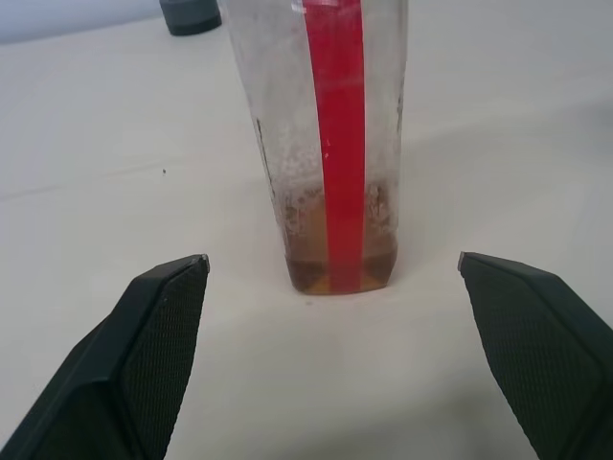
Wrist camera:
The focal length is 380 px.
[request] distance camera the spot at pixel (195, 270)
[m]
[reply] 0.094
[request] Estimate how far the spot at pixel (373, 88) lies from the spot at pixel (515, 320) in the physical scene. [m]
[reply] 0.075
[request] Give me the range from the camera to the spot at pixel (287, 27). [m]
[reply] 0.101
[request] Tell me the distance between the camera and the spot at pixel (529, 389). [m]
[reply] 0.073
